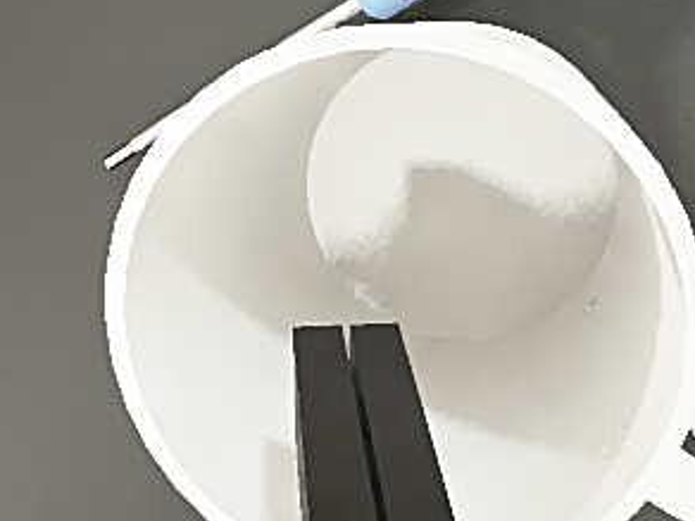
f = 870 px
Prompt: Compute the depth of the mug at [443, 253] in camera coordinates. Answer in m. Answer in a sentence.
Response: The depth of the mug at [443, 253] is 0.224 metres.

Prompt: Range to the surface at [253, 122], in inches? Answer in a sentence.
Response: The surface at [253, 122] lies at roughly 5.9 inches from the camera.

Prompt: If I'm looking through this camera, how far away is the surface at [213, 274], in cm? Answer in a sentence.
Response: The depth of the surface at [213, 274] is 16.1 centimetres.

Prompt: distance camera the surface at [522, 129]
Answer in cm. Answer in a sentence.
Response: The camera sees the surface at [522, 129] at a depth of 21.1 centimetres.

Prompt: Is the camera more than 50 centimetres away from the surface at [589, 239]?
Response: no

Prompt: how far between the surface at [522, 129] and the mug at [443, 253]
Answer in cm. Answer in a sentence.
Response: The surface at [522, 129] and the mug at [443, 253] sit about 3.8 centimetres from each other.

